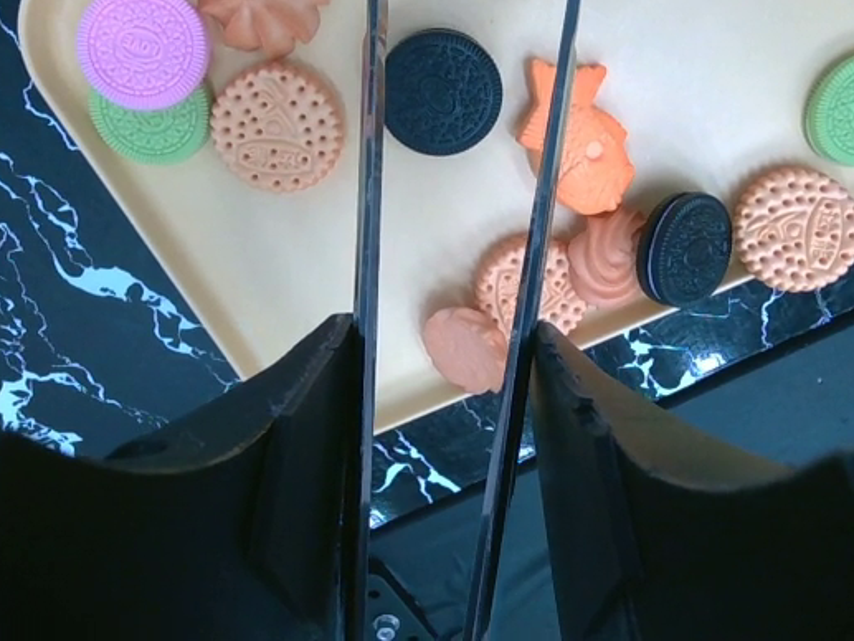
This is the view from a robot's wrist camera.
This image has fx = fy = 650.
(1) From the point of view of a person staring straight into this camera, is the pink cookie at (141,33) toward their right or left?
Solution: right
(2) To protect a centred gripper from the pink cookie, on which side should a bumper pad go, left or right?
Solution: left
